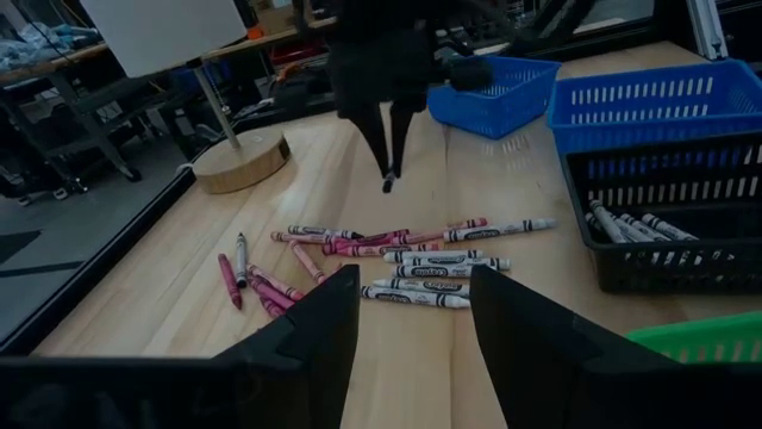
Distance from the end of the fingers to the green basket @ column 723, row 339, please. I need it in inches. Reply in plain English.
=> Roughly 5.7 inches.
How far must the arm move sideways so the gripper is aligned with the black tray @ column 688, row 180? I need it in inches. Reply in plain English.
=> About 8.4 inches to the right.
Q: how far are the fingertips from the silvery grey crayon @ column 408, row 297? I need it in inches. Reply in plain English.
=> roughly 7.0 inches
Let me know the depth of the black tray @ column 688, row 180. I need it in inches. Reply in plain English.
=> About 11.0 inches from the camera.
